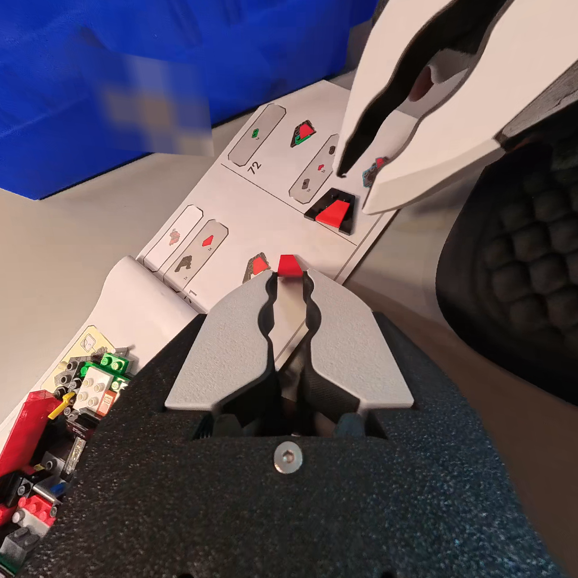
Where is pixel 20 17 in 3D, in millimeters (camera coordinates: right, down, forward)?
(-113, -114, 102)

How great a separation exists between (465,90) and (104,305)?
21.5 cm

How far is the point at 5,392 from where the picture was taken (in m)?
0.17

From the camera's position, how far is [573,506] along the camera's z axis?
0.354 feet

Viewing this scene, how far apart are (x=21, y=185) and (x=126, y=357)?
0.519 ft

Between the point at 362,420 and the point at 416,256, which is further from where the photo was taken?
the point at 416,256

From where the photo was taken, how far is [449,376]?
0.415 feet

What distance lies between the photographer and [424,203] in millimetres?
147

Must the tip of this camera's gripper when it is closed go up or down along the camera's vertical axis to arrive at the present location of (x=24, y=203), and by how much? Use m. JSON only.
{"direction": "up", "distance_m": 0.063}

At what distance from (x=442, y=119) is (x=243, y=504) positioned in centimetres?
12.3

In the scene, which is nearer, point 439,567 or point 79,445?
point 439,567

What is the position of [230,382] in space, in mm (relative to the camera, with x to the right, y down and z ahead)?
(-17, 27, 69)

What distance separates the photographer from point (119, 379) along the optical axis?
142mm

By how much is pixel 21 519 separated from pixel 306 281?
202 mm

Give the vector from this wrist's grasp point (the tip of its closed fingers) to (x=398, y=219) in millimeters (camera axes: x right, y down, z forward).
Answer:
(67, -34, 3)

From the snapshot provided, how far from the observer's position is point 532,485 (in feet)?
0.37

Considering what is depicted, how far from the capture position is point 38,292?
0.599ft

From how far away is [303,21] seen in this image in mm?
136

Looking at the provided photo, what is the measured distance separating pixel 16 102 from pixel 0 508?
0.717 ft

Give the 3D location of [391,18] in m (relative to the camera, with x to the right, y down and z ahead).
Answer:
(0.039, -0.103, 0.093)

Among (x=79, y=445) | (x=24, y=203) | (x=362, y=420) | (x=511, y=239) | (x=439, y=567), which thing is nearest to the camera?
(x=439, y=567)

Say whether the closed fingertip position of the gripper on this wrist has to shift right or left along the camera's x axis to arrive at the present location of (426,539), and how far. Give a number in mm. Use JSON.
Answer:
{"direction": "right", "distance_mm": 23}

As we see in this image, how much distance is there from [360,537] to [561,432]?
140mm

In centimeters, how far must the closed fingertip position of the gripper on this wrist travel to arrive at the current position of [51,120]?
16.9

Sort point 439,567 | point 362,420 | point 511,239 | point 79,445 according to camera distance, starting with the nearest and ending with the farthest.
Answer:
point 439,567, point 362,420, point 511,239, point 79,445

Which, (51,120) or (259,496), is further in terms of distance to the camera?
(51,120)

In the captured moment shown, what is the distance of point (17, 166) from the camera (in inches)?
6.56
